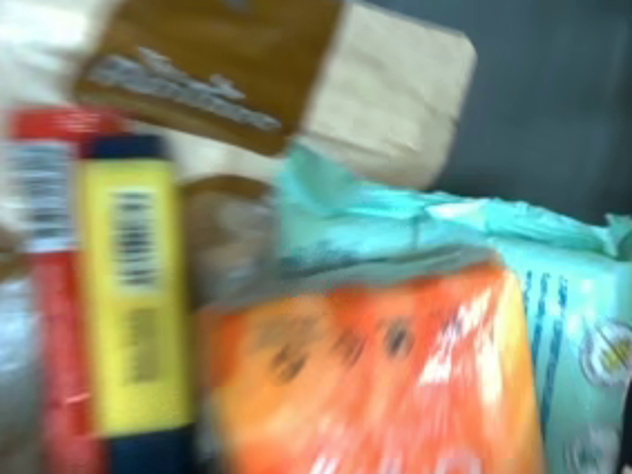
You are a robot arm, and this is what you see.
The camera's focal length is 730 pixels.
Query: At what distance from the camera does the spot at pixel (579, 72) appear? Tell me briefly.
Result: Depth: 23.2 centimetres.
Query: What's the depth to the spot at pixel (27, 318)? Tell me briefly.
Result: I'd estimate 23.9 centimetres.
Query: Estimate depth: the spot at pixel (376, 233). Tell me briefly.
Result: Maybe 13.8 centimetres.
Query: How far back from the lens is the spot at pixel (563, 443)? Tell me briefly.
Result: I'd say 12.9 centimetres.
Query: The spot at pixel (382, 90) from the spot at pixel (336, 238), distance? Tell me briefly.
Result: Roughly 10.4 centimetres in a straight line.
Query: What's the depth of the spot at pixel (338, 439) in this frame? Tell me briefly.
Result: I'd estimate 11.3 centimetres.
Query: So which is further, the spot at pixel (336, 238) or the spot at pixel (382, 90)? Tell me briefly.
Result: The more distant is the spot at pixel (382, 90).
